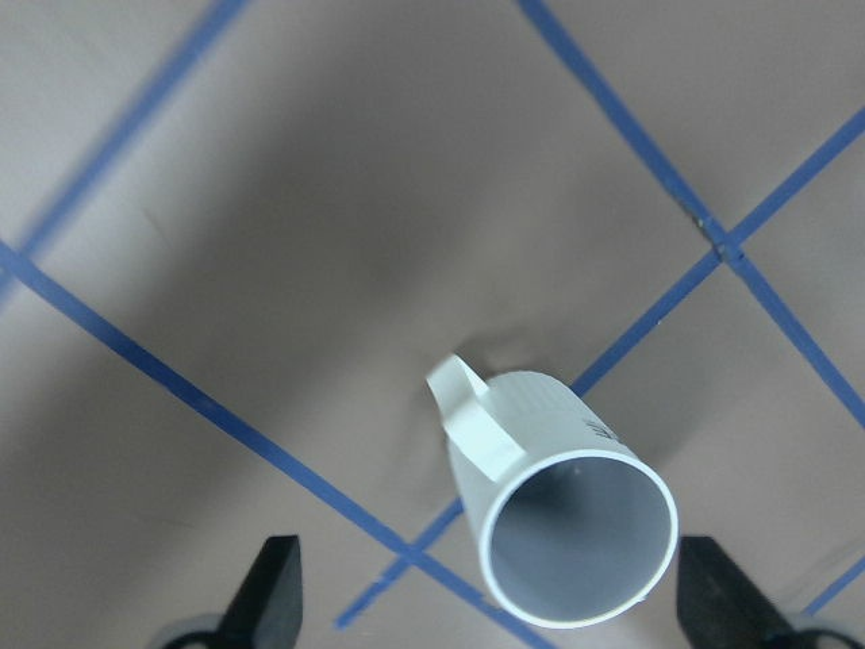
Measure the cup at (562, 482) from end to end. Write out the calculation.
Real size ≈ 12.4 cm
Edge pixels: (530, 372), (602, 620)
Size in pixels = √((602 − 530)² + (620 − 372)²) = 258 px
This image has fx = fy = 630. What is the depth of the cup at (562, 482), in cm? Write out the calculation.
Distance from the camera = focal length × real size / size in pixels = 630 × 12.4 / 258 = 30.3 cm
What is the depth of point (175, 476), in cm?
33.7
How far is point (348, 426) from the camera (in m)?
0.342
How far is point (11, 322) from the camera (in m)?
0.305
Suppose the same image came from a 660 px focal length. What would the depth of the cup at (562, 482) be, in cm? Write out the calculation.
Distance from the camera = focal length × real size / size in pixels = 660 × 12.4 / 258 = 31.7 cm
